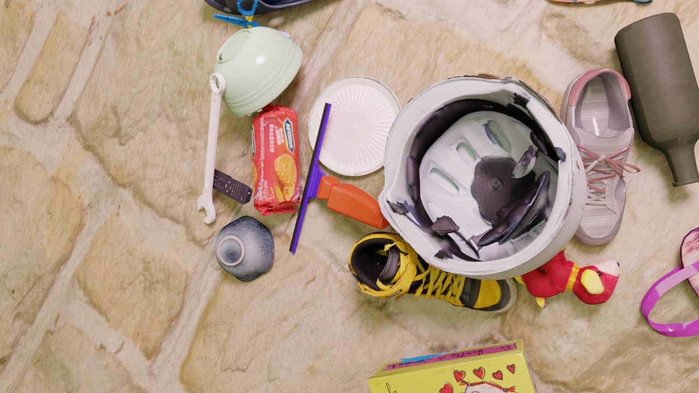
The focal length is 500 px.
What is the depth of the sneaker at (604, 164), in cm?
63.7
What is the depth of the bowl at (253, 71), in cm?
76.8
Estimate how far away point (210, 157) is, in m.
0.798
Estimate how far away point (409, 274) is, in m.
0.650
